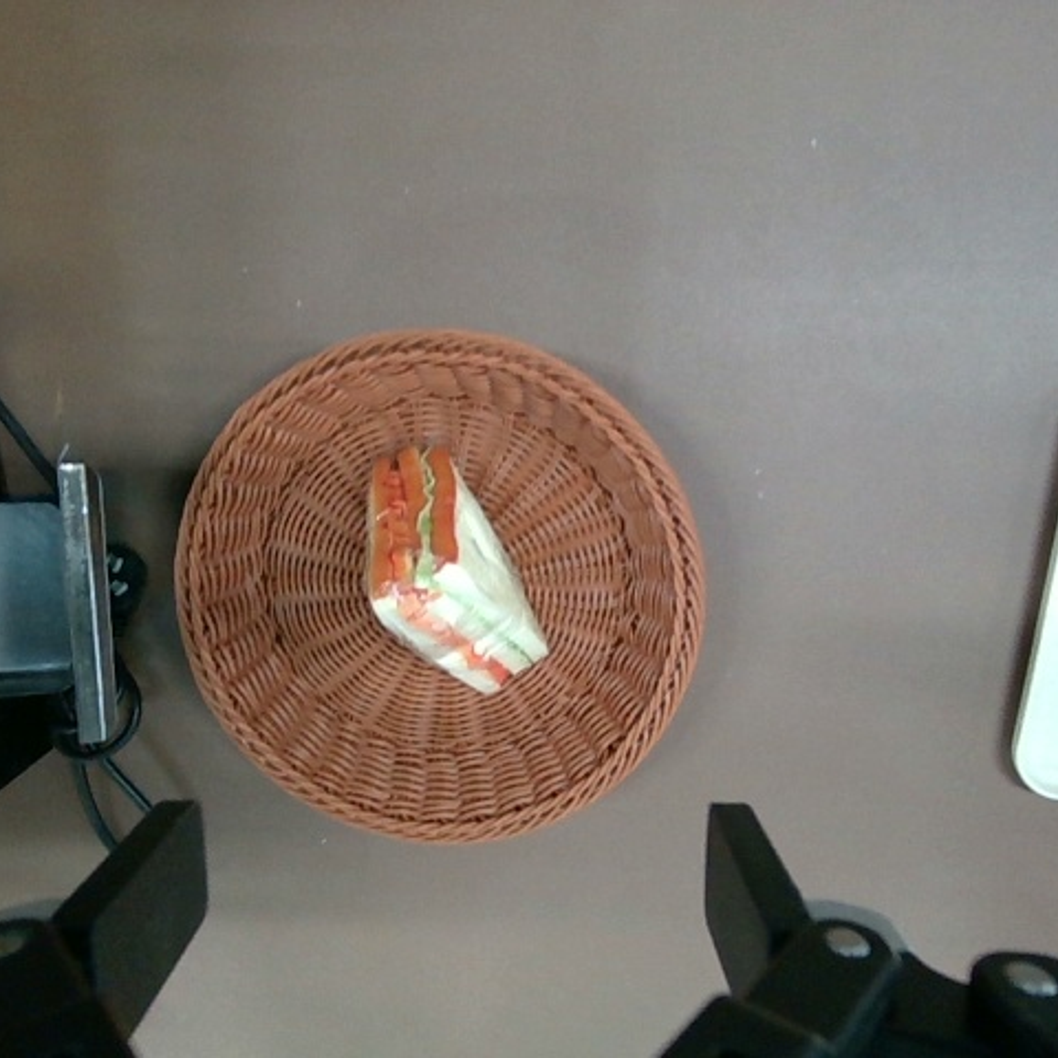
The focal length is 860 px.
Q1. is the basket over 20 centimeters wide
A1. yes

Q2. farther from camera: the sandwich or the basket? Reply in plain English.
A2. Probably the basket.

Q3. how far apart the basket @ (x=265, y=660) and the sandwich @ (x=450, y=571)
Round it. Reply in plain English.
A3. About 19 centimeters apart.

